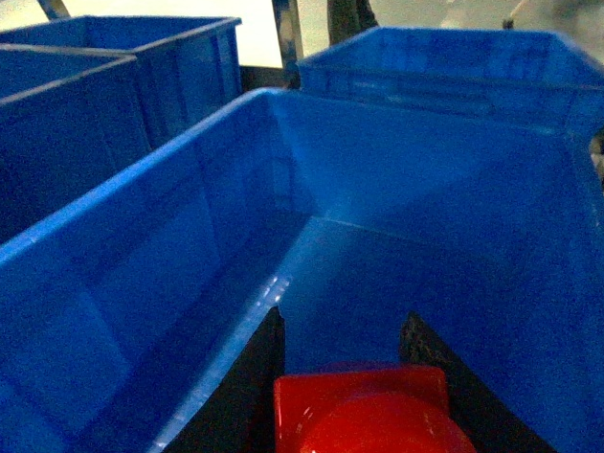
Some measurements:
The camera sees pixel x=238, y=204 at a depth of 43 centimeters.
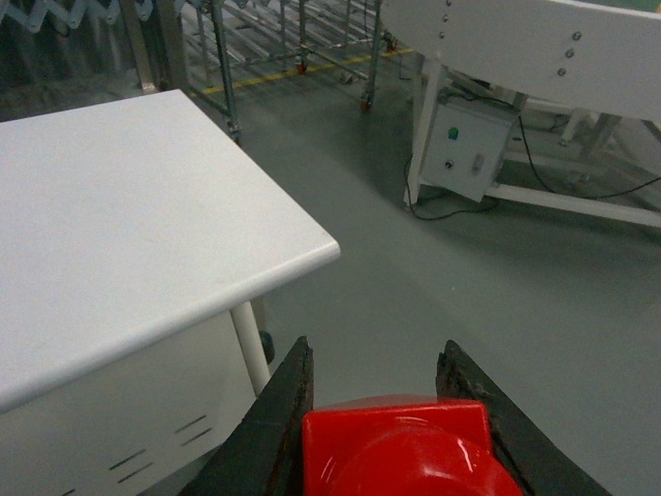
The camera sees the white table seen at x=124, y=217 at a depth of 47 centimeters.
